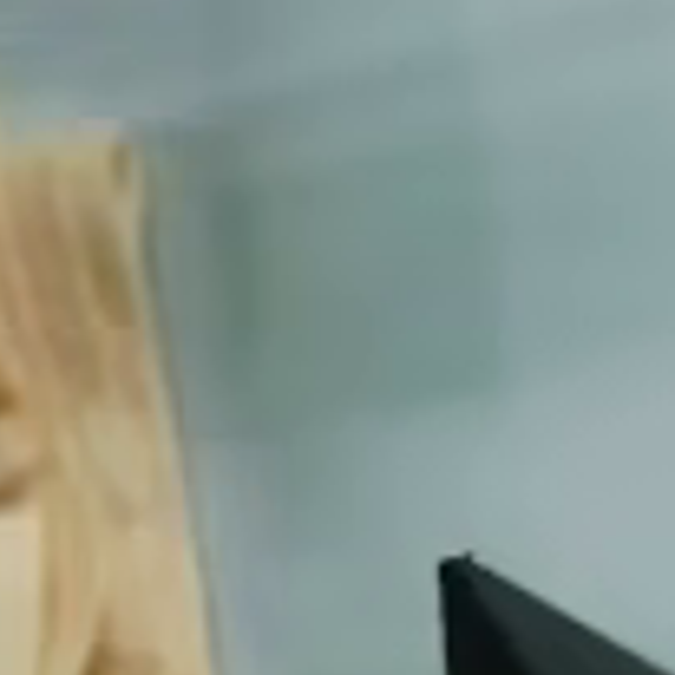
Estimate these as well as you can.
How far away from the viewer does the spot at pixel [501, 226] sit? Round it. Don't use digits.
nine inches
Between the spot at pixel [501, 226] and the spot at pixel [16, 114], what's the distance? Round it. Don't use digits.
three inches
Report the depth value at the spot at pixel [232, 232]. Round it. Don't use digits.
nine inches
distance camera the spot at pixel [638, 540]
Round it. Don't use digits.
nine inches
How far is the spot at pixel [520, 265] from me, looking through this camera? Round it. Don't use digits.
nine inches
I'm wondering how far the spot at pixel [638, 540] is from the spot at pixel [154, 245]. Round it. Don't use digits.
three inches
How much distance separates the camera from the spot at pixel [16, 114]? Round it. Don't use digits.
ten inches
